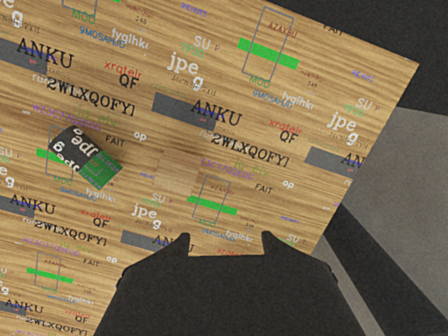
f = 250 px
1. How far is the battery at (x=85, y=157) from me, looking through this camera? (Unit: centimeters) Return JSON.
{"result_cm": 23.6}
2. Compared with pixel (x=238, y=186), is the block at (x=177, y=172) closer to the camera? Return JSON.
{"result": true}
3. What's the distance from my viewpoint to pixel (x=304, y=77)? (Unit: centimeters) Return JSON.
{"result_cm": 23.9}
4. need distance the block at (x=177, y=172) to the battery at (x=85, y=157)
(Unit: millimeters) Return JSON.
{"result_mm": 89}
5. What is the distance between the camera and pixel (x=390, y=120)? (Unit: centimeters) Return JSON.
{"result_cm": 72.4}
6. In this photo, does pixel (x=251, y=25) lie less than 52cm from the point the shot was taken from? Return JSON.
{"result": true}
